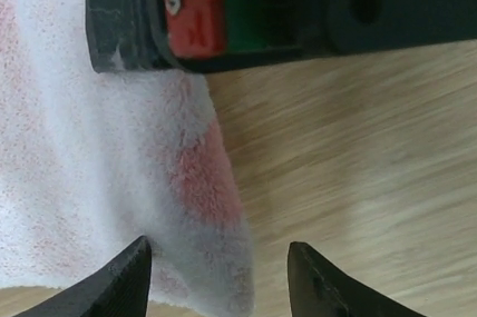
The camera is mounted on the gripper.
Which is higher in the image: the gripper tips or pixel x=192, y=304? the gripper tips
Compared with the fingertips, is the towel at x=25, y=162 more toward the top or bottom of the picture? top
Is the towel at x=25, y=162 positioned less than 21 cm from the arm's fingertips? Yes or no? yes
